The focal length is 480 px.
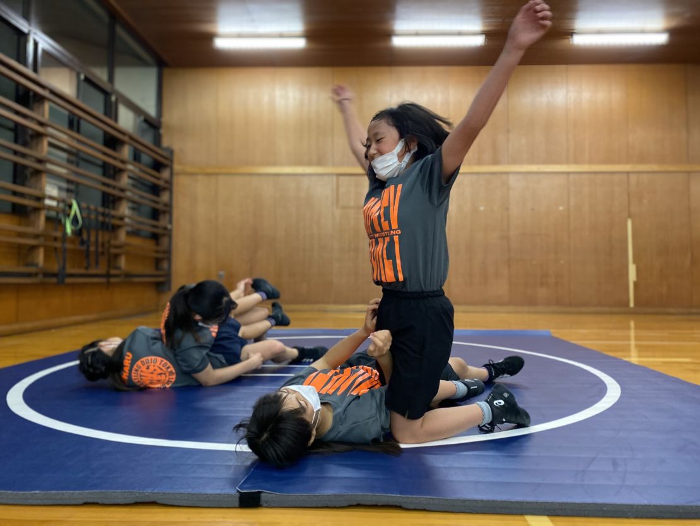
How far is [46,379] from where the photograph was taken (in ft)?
9.67

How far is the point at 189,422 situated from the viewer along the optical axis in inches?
81.1

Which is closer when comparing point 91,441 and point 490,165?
point 91,441

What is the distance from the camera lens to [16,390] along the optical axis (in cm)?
265

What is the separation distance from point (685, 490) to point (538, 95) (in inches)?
346

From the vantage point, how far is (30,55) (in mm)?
5594

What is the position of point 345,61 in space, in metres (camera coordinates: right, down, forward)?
(-0.08, -3.72, 8.79)

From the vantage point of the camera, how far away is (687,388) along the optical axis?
8.66 feet

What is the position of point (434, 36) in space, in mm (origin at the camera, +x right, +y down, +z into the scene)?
(1030, -2770, 5816)

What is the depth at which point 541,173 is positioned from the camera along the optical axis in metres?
8.81

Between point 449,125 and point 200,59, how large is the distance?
330 inches

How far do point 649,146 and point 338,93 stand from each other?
8.73 metres

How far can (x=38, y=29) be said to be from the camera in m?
5.73

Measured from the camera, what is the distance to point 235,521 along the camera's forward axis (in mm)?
1229

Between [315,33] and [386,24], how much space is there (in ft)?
4.51

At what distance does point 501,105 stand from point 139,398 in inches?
325

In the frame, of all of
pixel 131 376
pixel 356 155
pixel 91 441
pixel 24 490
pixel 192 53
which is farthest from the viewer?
pixel 192 53

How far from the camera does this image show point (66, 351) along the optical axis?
4055mm

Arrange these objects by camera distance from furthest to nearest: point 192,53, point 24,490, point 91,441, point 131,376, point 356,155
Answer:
point 192,53, point 131,376, point 356,155, point 91,441, point 24,490

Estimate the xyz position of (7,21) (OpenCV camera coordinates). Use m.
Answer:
(-3.77, -2.66, 5.23)

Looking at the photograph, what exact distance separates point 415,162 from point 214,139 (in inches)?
323

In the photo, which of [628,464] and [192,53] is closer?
[628,464]

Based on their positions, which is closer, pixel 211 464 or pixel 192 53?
pixel 211 464
